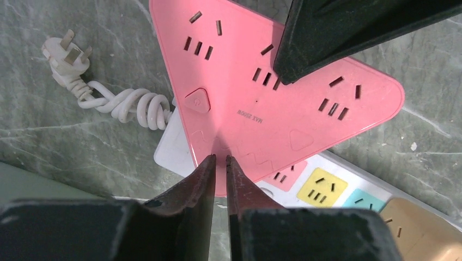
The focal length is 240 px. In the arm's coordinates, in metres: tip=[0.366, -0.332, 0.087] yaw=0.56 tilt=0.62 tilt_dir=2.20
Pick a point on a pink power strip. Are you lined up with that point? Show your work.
Pink power strip: pixel (255, 119)
Spot straight below the gripper: (228, 128)
Error right in the image ≈ 0.021 m
Error up in the image ≈ 0.026 m
Image right, in the arm's axes = (cos(yaw), sin(yaw)) = (cos(0.56), sin(0.56)) = (0.847, 0.531)
Image up, in the arm's axes = (-sin(yaw), cos(yaw)) = (-0.531, 0.847)
Move = error right × image right + error up × image up = 0.021 × (0.847, 0.531) + 0.026 × (-0.531, 0.847) = (0.004, 0.033) m
Target = tip + move = (0.366, -0.332) + (0.004, 0.033) = (0.370, -0.299) m
Distance to move = √(0.004² + 0.033²) = 0.033 m
Lined up (within 0.02 m)? 0.033 ≥ 0.02, so no
